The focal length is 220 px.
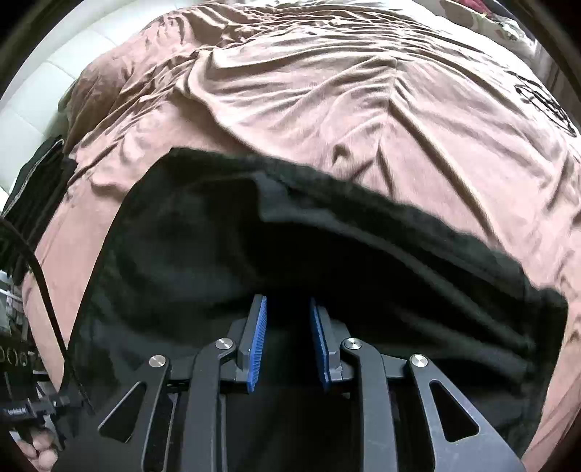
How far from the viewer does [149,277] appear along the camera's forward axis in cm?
14.0

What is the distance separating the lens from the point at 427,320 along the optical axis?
104 mm

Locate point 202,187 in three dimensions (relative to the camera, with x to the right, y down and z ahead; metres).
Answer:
(-0.057, -0.040, 0.145)

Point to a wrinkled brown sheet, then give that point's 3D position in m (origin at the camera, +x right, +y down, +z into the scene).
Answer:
(363,109), at (0.072, -0.129, 0.183)

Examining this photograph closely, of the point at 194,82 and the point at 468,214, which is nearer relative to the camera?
the point at 468,214

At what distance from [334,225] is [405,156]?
0.098 metres

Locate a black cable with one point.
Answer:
[44,283]

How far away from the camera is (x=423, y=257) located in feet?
0.356

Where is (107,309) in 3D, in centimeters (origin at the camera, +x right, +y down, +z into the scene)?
(-14.5, 5.1, 14.1)

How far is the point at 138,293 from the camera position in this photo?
0.140 meters

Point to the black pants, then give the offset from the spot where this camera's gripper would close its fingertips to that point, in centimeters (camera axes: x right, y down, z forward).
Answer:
(291, 236), offset (0.1, -4.2, -0.8)

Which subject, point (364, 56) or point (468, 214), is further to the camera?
point (364, 56)

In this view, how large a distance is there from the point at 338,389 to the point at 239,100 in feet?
0.894

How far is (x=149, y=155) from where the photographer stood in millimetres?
219

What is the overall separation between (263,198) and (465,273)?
4.83 inches

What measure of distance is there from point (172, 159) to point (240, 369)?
15.9cm

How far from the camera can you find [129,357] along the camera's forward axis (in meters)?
0.125

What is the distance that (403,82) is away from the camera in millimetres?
188

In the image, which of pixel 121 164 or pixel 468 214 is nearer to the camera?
pixel 468 214

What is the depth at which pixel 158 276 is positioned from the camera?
0.138 meters
